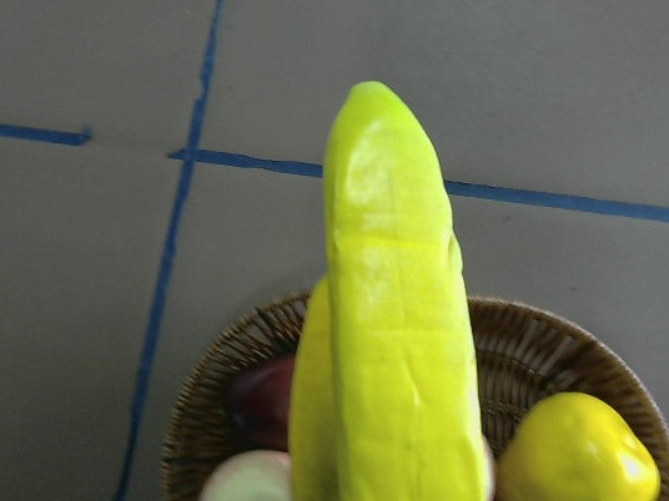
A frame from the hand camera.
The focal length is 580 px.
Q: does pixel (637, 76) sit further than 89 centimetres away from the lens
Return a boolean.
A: false
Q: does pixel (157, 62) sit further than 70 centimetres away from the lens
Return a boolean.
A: false
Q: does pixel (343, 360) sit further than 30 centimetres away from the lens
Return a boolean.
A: false
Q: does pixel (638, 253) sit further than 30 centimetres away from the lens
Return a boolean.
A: true
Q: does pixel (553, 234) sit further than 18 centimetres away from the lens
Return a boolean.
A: true
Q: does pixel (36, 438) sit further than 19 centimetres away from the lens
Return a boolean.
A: true
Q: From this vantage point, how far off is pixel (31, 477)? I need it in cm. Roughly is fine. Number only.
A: 43
